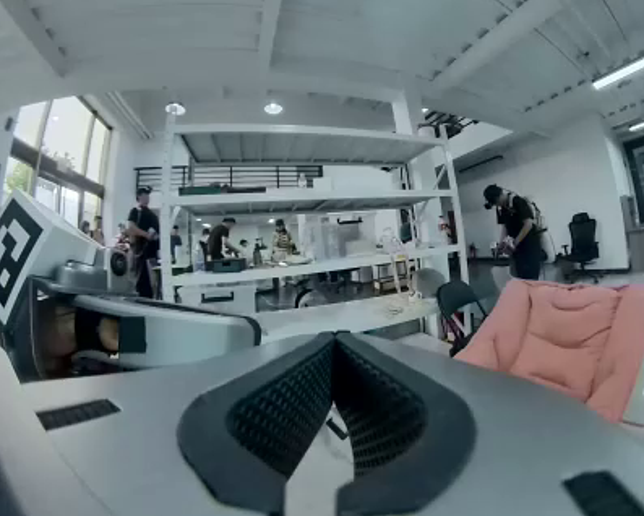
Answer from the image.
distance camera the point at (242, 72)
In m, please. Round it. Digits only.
1.8
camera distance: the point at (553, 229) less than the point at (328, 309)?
No.
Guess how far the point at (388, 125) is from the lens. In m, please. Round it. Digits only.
3.9
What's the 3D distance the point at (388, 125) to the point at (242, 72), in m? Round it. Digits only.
3.0
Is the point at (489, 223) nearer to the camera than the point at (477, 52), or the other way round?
point at (477, 52)
